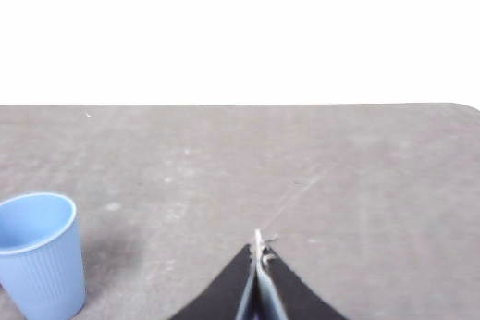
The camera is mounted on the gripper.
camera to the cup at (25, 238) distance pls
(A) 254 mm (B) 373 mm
B

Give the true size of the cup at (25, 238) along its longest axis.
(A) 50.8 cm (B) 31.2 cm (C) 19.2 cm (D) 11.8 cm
D

